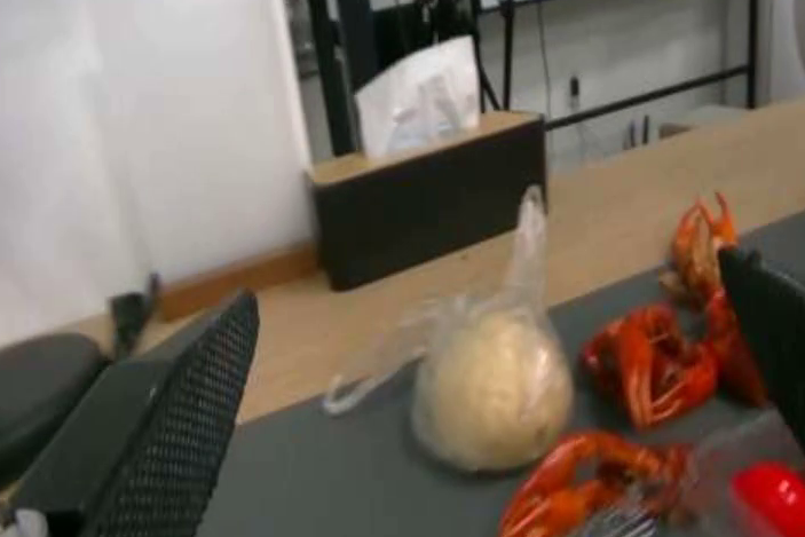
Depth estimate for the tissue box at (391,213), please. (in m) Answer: 0.49
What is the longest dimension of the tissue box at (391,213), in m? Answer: 0.22
